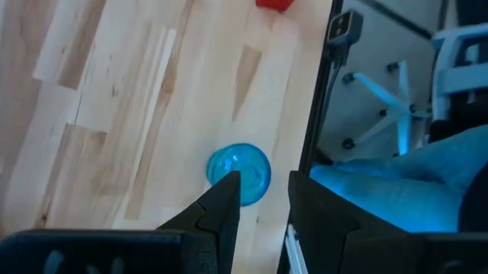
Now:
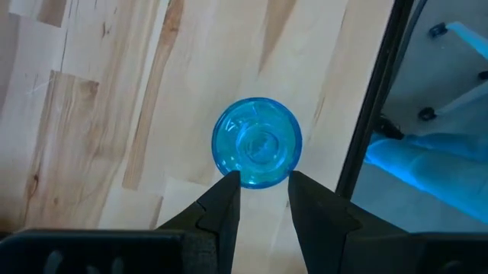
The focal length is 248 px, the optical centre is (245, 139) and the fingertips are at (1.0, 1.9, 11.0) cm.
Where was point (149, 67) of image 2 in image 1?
[149, 120]
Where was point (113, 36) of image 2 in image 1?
[121, 97]
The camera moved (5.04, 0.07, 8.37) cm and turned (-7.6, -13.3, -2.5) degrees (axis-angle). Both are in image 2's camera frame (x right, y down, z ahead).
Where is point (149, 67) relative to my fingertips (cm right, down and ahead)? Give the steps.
Same point in image 1: (149, 120)
Lens distortion: small
Corrected for the turn = (149, 120) rotated by (7.6, 13.3, 2.5) degrees = (211, 86)
Parallax in x = 211 - 149 = 62 px
Pixels from centre = 211 - 245 = -34 px
Depth = (focal length * move right - pixels from centre * move ahead) / parallax = (248 * 5.04 - (-34) * 8.37) / 62 = (1249.92 - (-284.58)) / 62 = 1534.5 / 62 = 24.8 cm
Right of the camera = (x - centre x) * depth / focal length = (149 - 245) * 24.8 / 248 = -9.6 cm
Down from the camera = (y - centre y) * depth / focal length = (67 - 139) * 24.8 / 248 = -7.2 cm
Offset = (right, down, depth) - fingertips = (-9.6, -7.2, 24.8) - (1.0, 1.9, 11.0) = (-10.6, -9.1, 13.8) cm
Between the fingers? no
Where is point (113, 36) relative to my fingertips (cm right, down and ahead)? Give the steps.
Same point in image 1: (121, 97)
Lens distortion: small
Corrected for the turn = (121, 97) rotated by (7.6, 13.3, 2.5) degrees = (186, 63)
Parallax in x = 186 - 113 = 73 px
Pixels from centre = 186 - 245 = -59 px
Depth = (focal length * move right - pixels from centre * move ahead) / parallax = (248 * 5.04 - (-59) * 8.37) / 73 = (1249.92 - (-493.83)) / 73 = 1743.75 / 73 = 23.9 cm
Right of the camera = (x - centre x) * depth / focal length = (113 - 245) * 23.9 / 248 = -12.7 cm
Down from the camera = (y - centre y) * depth / focal length = (36 - 139) * 23.9 / 248 = -9.9 cm
Offset = (right, down, depth) - fingertips = (-12.7, -9.9, 23.9) - (1.0, 1.9, 11.0) = (-13.7, -11.8, 12.9) cm
Between the fingers? no
